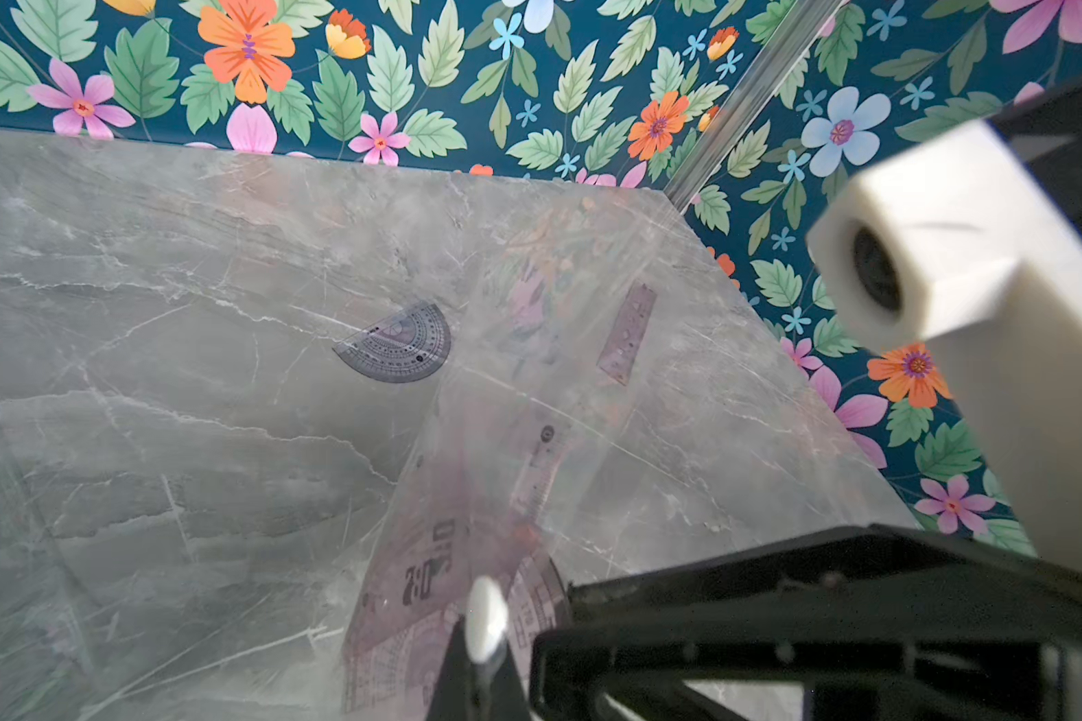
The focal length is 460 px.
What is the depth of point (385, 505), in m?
0.287
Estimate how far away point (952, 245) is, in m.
0.075
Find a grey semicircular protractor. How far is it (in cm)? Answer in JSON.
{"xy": [400, 350], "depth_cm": 35.7}
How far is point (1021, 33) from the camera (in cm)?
41.6
